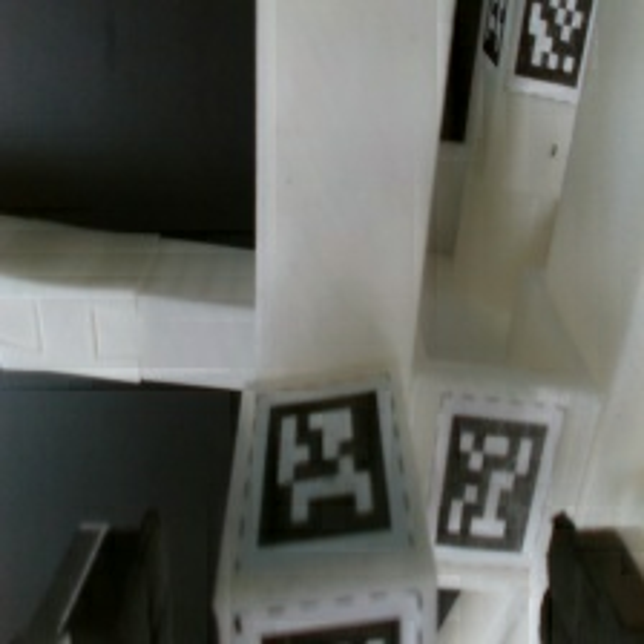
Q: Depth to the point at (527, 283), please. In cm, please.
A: 11.9 cm from the camera.
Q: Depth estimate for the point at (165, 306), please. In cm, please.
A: About 16.2 cm from the camera.
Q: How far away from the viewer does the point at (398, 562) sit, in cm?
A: That's 6.2 cm.
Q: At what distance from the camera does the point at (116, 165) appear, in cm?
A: Around 17.7 cm.
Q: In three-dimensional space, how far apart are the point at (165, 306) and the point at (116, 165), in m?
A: Just about 0.042 m.
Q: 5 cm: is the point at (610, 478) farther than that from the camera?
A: yes
